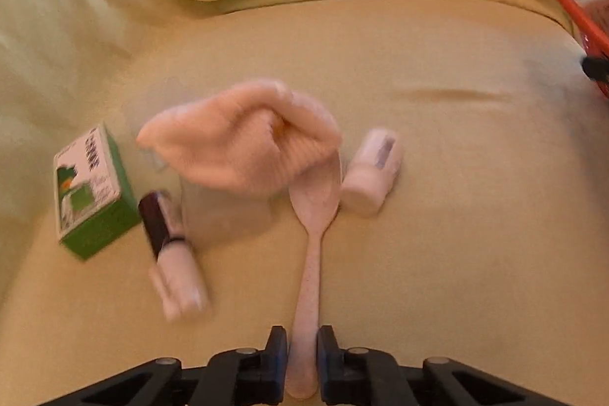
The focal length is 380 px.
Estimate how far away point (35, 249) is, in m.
0.235
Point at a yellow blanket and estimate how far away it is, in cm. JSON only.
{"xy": [486, 237], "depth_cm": 17.4}
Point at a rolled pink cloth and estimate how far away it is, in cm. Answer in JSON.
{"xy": [244, 142], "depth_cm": 16.9}
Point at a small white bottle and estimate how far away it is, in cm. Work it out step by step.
Position in the image: (373, 171)
Endpoints: (351, 161), (394, 181)
Size in pixels = sqrt((394 - 351)^2 + (181 - 161)^2) = 47 px
Physical size: about 2.5 cm
Depth = focal length * physical size / size in pixels = 380 * 2.5 / 47 = 20.2 cm
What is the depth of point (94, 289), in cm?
20.1
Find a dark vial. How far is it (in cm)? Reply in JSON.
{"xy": [170, 252], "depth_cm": 18.7}
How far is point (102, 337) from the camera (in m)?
0.180
